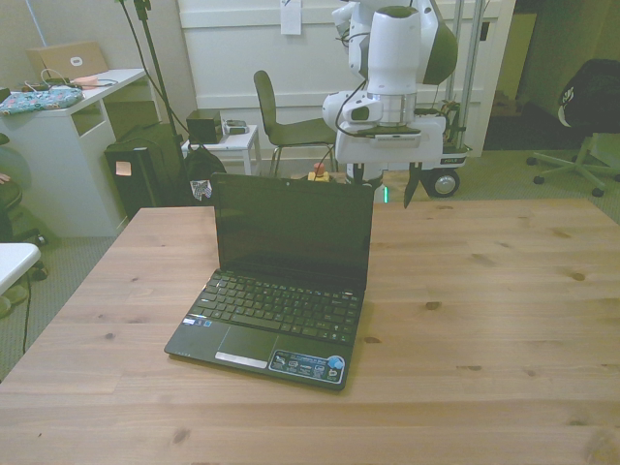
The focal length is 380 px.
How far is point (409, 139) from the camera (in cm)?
68.8
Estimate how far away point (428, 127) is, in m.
0.675
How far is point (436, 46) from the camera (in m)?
0.670
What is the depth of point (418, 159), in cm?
70.2
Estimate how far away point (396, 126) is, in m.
0.663
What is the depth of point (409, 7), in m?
0.600
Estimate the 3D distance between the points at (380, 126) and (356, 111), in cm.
5.5
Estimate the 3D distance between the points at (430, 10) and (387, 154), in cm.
30.1
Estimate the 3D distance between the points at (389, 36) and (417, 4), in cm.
23.0
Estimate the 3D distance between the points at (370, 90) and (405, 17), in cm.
11.8
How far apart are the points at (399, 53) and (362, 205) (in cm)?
28.0
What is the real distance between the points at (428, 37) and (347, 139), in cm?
22.9
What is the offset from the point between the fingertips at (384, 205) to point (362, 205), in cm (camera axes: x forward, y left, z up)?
-1.1, 4.5, -0.1
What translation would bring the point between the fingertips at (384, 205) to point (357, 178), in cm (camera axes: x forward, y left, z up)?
-3.7, 5.8, 5.0
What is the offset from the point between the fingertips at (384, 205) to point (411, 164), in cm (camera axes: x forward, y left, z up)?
-5.2, -4.1, 7.5
